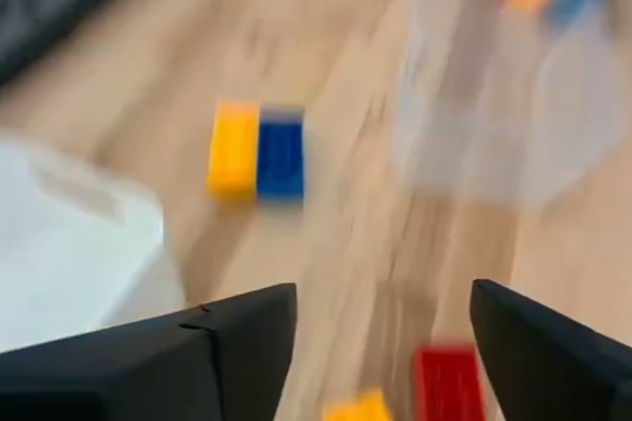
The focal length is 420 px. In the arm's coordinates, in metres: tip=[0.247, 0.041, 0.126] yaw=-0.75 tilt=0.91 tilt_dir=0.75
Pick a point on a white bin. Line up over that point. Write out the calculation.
White bin: pixel (48, 267)
Spot straight below the gripper: (339, 401)
Gap right in the image ≈ -0.179 m
Gap up in the image ≈ 0.071 m
Image right, in the arm's axes = (cos(yaw), sin(yaw)) = (cos(-0.75), sin(-0.75)) = (0.732, -0.682)
Image up, in the arm's axes = (-sin(yaw), cos(yaw)) = (0.682, 0.732)
Move = gap right × image right + gap up × image up = -0.179 × (0.732, -0.682) + 0.071 × (0.682, 0.732) = (-0.083, 0.174) m
Target = tip + move = (0.247, 0.041) + (-0.083, 0.174) = (0.164, 0.215) m
Length of the move = √((-0.083)² + 0.174²) = 0.193 m
Lined up before the move (within 0.02 m)? 0.193 ≥ 0.02, so no
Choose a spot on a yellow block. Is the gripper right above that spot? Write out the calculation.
Yellow block: pixel (233, 145)
Spot straight below the gripper: (339, 401)
Gap right in the image ≈ -0.078 m
Gap up in the image ≈ 0.163 m
Image right, in the arm's axes = (cos(yaw), sin(yaw)) = (cos(-0.75), sin(-0.75)) = (0.732, -0.682)
Image up, in the arm's axes = (-sin(yaw), cos(yaw)) = (0.682, 0.732)
Move = gap right × image right + gap up × image up = -0.078 × (0.732, -0.682) + 0.163 × (0.682, 0.732) = (0.054, 0.173) m
Target = tip + move = (0.247, 0.041) + (0.054, 0.173) = (0.301, 0.214) m
Length of the move = √(0.054² + 0.173²) = 0.181 m
Lined up (within 0.02 m)? 0.181 ≥ 0.02, so no
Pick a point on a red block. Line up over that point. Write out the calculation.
Red block: pixel (448, 390)
Spot straight below the gripper: (339, 401)
Gap right in the image ≈ 0.059 m
Gap up in the image ≈ 0.004 m
Image right, in the arm's axes = (cos(yaw), sin(yaw)) = (cos(-0.75), sin(-0.75)) = (0.732, -0.682)
Image up, in the arm's axes = (-sin(yaw), cos(yaw)) = (0.682, 0.732)
Move = gap right × image right + gap up × image up = 0.059 × (0.732, -0.682) + 0.004 × (0.682, 0.732) = (0.046, -0.037) m
Target = tip + move = (0.247, 0.041) + (0.046, -0.037) = (0.293, 0.004) m
Length of the move = √(0.046² + (-0.037)²) = 0.059 m
Lined up before the move (within 0.02 m)? 0.059 ≥ 0.02, so no
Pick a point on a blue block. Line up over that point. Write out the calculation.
Blue block: pixel (280, 166)
Spot straight below the gripper: (339, 401)
Gap right in the image ≈ -0.043 m
Gap up in the image ≈ 0.146 m
Image right, in the arm's axes = (cos(yaw), sin(yaw)) = (cos(-0.75), sin(-0.75)) = (0.732, -0.682)
Image up, in the arm's axes = (-sin(yaw), cos(yaw)) = (0.682, 0.732)
Move = gap right × image right + gap up × image up = -0.043 × (0.732, -0.682) + 0.146 × (0.682, 0.732) = (0.068, 0.136) m
Target = tip + move = (0.247, 0.041) + (0.068, 0.136) = (0.315, 0.177) m
Length of the move = √(0.068² + 0.136²) = 0.152 m
Lined up before the move (within 0.02 m)? 0.152 ≥ 0.02, so no
